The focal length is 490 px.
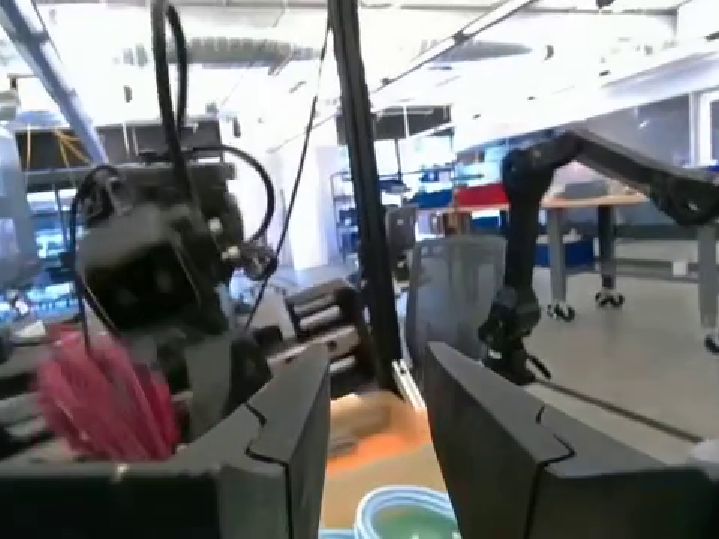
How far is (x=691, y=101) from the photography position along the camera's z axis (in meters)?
4.964

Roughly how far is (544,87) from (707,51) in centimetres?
145.0

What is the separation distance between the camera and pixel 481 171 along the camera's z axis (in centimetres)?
547.0

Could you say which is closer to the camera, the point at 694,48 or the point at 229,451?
the point at 229,451

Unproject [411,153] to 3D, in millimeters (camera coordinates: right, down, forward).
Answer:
(565, -1292, 5464)

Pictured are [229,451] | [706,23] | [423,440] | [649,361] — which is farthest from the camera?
[706,23]

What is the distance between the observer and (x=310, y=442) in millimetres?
75

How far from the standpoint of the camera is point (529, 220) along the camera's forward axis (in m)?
0.801

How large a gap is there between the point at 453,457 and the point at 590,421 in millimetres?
2702

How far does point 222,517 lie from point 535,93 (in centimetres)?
600.7

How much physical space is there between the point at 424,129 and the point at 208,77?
7.805 feet

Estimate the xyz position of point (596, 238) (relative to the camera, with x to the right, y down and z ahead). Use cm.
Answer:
(207.7, -26.9, 438.4)

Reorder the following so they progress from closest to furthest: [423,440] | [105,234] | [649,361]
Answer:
[105,234] → [423,440] → [649,361]

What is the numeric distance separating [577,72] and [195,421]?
603.1 cm

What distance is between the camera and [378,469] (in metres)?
0.550

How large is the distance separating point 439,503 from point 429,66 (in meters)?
5.467

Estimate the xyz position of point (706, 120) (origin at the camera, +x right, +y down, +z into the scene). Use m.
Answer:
(3.385, -1.459, 4.943)

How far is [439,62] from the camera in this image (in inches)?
207.62

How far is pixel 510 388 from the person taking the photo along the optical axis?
0.083 metres

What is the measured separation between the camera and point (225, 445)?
0.062 m

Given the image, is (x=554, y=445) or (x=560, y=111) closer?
(x=554, y=445)

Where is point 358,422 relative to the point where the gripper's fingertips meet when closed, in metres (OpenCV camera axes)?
(-0.005, 0.213, 0.626)

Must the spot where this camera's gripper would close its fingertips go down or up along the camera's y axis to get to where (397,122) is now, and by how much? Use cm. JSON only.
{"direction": "up", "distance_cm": 166.3}

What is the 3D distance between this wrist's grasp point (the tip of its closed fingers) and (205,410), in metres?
0.109

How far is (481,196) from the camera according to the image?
15.417 ft

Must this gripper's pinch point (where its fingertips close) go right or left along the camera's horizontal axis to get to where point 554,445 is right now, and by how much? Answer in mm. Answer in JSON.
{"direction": "right", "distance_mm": 22}

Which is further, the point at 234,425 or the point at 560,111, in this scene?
the point at 560,111
